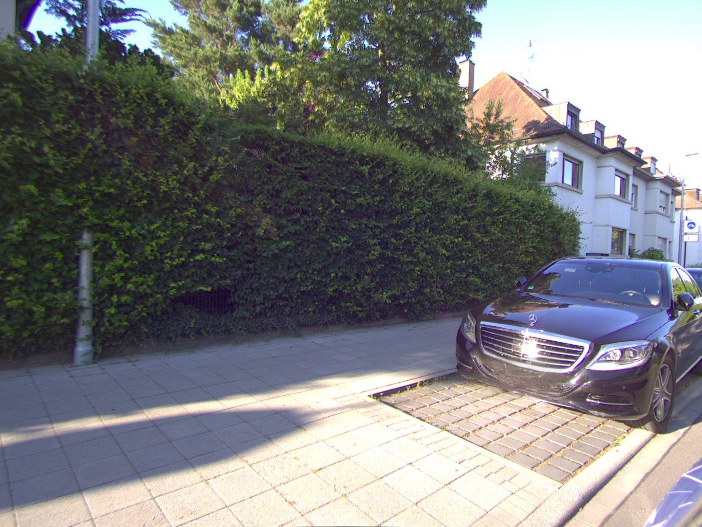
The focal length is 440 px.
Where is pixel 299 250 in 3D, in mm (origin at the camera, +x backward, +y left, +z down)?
(-6448, 765, -186)

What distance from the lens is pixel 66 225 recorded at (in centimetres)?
448

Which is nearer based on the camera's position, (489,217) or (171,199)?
(171,199)

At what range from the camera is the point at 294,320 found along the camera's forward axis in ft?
21.7

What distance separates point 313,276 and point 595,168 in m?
21.5

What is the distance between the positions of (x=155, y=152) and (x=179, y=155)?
0.27 m

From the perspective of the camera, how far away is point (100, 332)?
4804 millimetres

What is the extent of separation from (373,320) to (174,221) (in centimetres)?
399

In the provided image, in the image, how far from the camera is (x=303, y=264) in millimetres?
6545

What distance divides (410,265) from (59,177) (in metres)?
5.32

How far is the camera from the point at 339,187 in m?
6.73

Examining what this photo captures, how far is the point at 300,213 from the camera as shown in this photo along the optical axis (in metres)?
6.36

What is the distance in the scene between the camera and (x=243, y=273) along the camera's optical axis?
235 inches

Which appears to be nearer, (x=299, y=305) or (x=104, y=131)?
(x=104, y=131)

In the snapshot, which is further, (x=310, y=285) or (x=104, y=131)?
(x=310, y=285)

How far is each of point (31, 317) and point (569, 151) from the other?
71.4 feet

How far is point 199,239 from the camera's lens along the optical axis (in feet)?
17.8

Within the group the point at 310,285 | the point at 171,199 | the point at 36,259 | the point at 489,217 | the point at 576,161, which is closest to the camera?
the point at 36,259

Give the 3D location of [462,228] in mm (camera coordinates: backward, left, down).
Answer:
(-9018, -2296, -690)

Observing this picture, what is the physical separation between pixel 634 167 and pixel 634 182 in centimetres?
86

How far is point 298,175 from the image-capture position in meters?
6.60

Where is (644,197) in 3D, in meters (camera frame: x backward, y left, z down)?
(-28.57, -19.19, -4.14)

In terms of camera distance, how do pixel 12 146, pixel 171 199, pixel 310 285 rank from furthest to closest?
pixel 310 285 > pixel 171 199 > pixel 12 146
